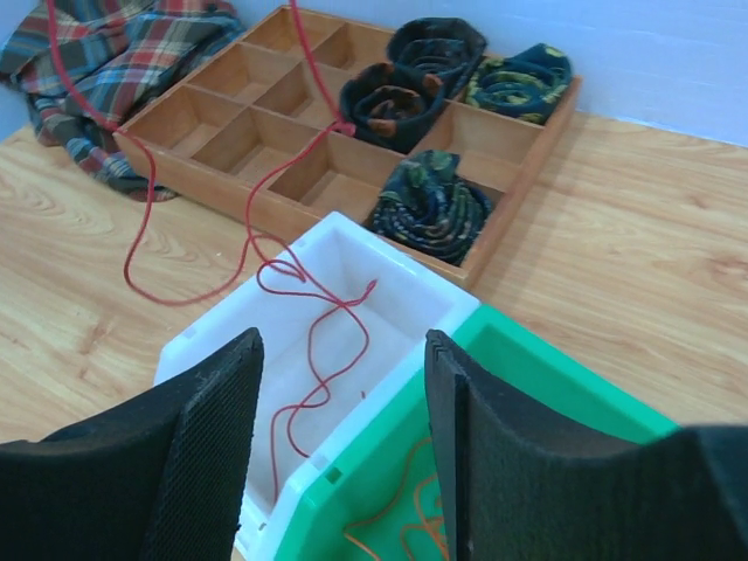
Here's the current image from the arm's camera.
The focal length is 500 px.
To move the wooden divided box near (243,113) farther from the middle of the picture, which way would it have to go, right or left? Left.
To keep a napkin apart from the wooden divided box near (243,113), which side of the photo, right or left, should it be placed on? Right.
